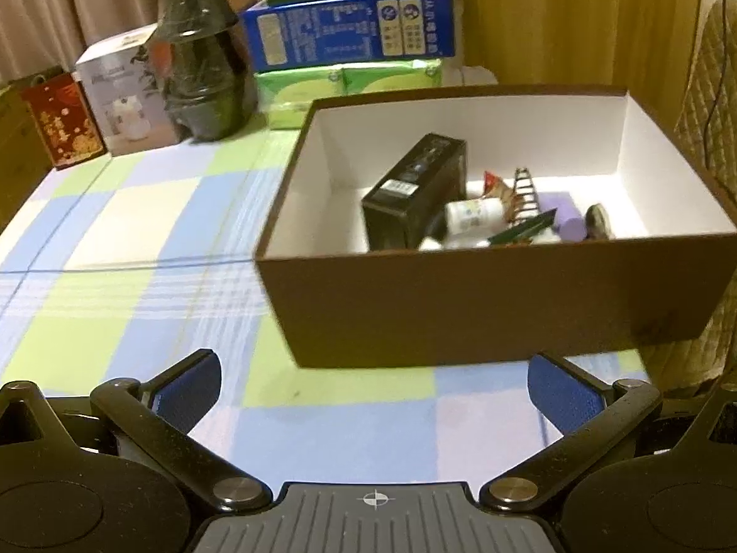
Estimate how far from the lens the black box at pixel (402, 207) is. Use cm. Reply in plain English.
Approximately 37.6 cm.
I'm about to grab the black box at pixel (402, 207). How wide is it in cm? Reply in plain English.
That'd be about 5.9 cm.
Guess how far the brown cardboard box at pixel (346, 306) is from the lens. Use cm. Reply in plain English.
It's about 31.2 cm away.
